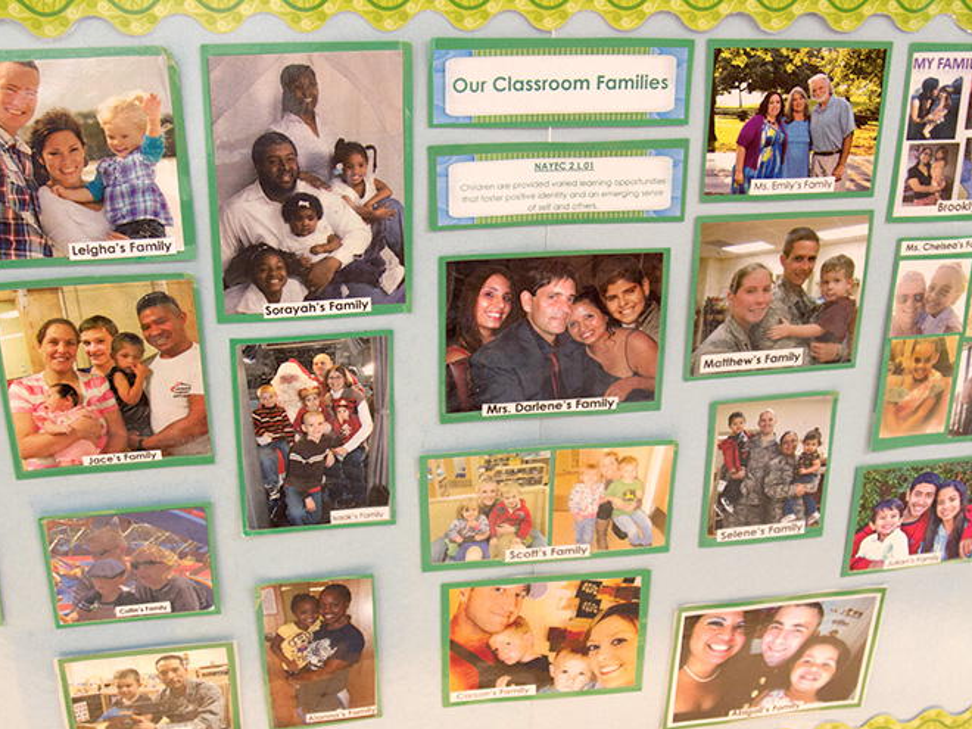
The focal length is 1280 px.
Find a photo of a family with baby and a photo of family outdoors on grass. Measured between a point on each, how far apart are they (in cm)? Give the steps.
Photo of a family with baby: at (310, 174), depth ~ 115.8 cm
Photo of family outdoors on grass: at (794, 120), depth ~ 121.6 cm
Gap in the image plane ~ 45.3 cm
Depth gap = 121.6 - 115.8 = 5.8 cm
Straight-line distance = sqrt(gap in the image plane**2 + depth gap**2) = sqrt(45.3**2 + 5.8**2) = 45.7 cm
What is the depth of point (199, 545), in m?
1.26
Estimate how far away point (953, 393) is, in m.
1.36
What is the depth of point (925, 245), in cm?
128.7
